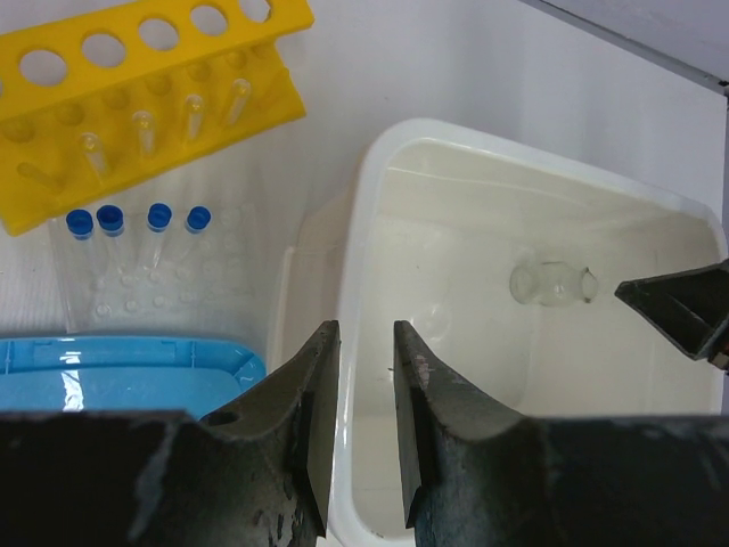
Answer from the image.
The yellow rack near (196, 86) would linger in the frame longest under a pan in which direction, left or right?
left

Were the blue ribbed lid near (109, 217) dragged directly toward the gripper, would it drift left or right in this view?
right

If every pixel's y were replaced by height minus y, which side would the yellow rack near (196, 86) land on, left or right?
left

